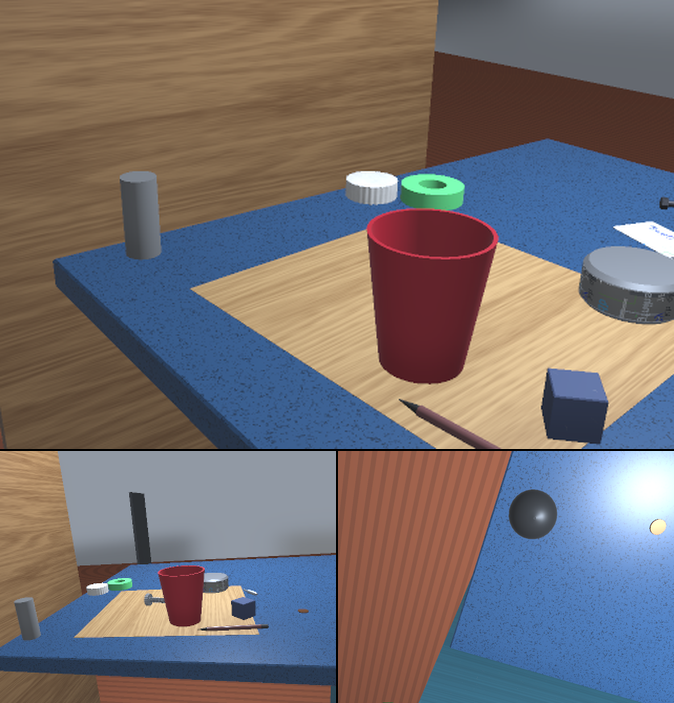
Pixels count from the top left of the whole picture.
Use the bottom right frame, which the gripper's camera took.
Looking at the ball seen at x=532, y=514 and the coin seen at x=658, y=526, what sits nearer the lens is the ball.
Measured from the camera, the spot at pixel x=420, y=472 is thirty-nine inches away.
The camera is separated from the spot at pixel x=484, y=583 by thirteen inches.
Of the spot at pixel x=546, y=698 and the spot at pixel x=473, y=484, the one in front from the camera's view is the spot at pixel x=546, y=698.
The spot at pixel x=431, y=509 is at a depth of forty-one inches.
